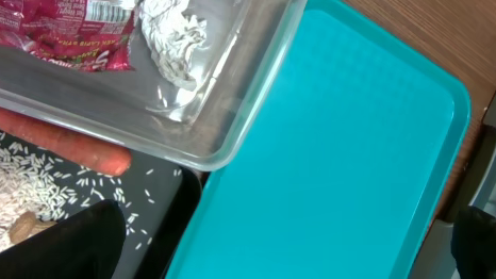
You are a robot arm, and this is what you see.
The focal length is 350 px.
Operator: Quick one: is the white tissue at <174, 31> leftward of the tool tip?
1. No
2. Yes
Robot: 2
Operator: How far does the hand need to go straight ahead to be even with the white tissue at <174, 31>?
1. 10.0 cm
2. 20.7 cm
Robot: 2
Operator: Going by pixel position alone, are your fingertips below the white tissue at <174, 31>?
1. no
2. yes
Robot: 2
